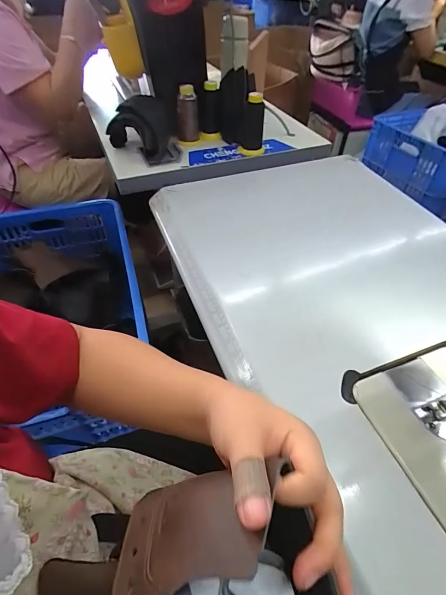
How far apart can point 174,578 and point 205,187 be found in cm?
65.9

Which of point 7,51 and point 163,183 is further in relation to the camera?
point 7,51

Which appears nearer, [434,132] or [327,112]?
[434,132]

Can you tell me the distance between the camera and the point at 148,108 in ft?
2.314

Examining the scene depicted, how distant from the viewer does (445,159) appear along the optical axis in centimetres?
103.0

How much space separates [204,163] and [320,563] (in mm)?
705

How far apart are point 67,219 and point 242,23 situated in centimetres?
63.9

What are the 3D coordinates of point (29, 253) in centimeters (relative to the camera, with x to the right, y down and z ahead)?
(-45.8, -10.4, 75.5)

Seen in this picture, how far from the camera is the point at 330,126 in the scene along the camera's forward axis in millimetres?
1785

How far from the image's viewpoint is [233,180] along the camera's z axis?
0.719 m

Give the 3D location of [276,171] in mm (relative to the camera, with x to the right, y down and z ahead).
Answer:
(124, -289, 733)

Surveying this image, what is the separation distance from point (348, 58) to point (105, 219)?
1.377m

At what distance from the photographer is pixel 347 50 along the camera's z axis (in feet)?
4.766

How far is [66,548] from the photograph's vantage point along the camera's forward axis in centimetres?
24.5

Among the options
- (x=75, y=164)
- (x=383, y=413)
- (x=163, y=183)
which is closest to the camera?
(x=383, y=413)

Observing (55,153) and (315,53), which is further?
(315,53)

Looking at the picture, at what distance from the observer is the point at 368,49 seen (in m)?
1.487

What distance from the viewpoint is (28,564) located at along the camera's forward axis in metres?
0.212

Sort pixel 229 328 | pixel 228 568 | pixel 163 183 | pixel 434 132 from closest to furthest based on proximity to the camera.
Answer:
pixel 228 568 < pixel 229 328 < pixel 163 183 < pixel 434 132

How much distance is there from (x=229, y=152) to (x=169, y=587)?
0.736 metres

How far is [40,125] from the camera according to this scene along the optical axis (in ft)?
3.035

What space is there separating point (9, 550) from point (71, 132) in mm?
1101

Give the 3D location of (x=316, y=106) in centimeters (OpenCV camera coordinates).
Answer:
(49.9, -102.3, 170.9)
